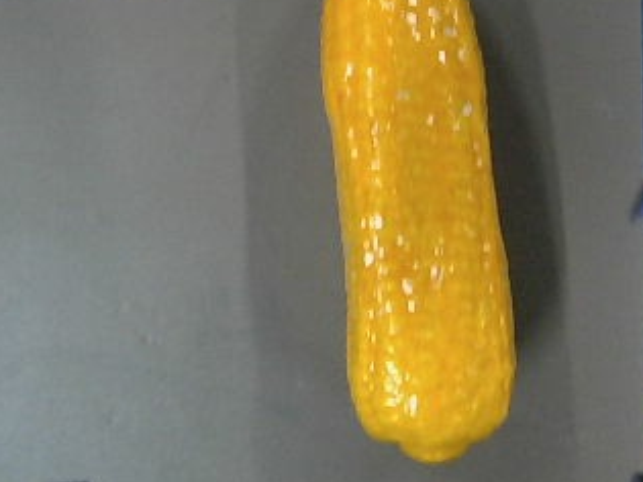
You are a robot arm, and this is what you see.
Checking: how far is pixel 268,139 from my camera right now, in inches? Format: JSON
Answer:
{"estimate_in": 10.2}
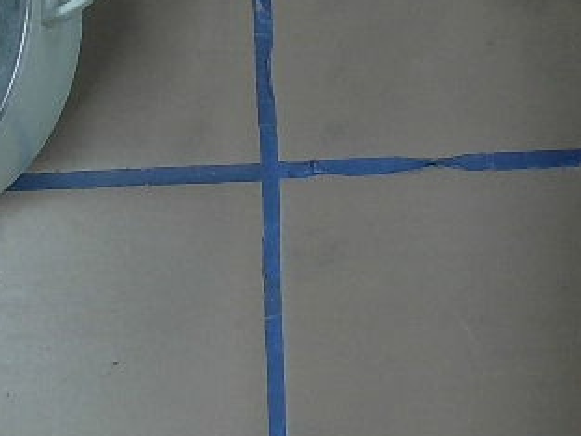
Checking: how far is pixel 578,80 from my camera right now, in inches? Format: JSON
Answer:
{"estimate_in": 19.5}
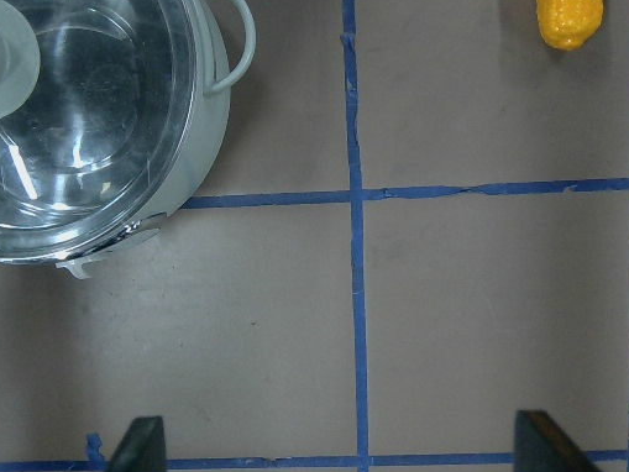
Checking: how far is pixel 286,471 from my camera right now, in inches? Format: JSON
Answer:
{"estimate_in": 20.5}
